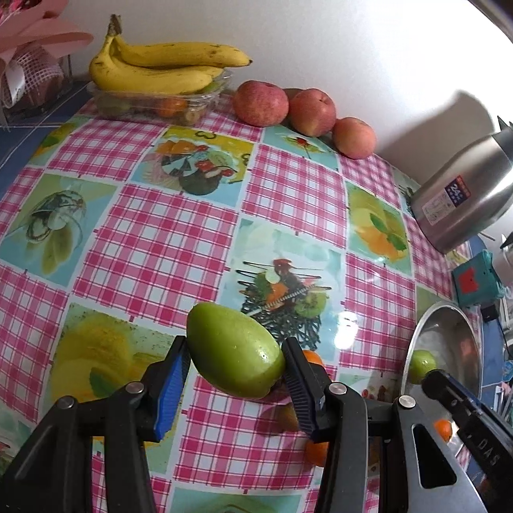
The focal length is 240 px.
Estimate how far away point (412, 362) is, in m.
0.188
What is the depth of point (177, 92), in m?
0.227
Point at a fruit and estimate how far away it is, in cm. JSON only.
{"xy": [234, 351], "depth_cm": 9.7}
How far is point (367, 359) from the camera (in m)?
0.209
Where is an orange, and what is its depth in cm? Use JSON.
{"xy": [315, 455], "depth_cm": 14.7}
